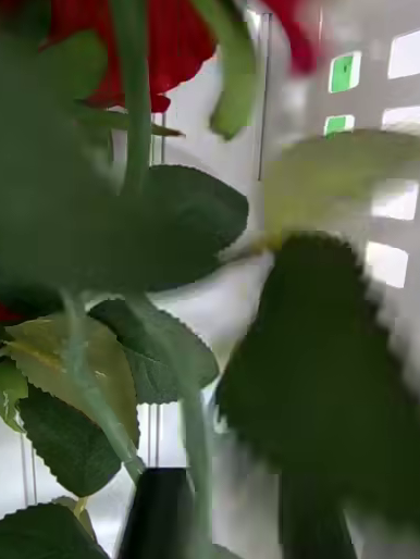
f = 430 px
[request] What's the distance to the spot at pixel (x=126, y=441) from the camera position?
(a) 8 centimeters
(b) 14 centimeters
[reply] (b) 14 centimeters
[request] What's the distance to the spot at pixel (x=83, y=349) from the camera position?
(a) 124 centimeters
(b) 27 centimeters
(c) 13 centimeters
(d) 58 centimeters
[reply] (c) 13 centimeters
[request] What's the distance to the spot at pixel (x=165, y=128) from the camera position?
(a) 19 centimeters
(b) 9 centimeters
[reply] (a) 19 centimeters
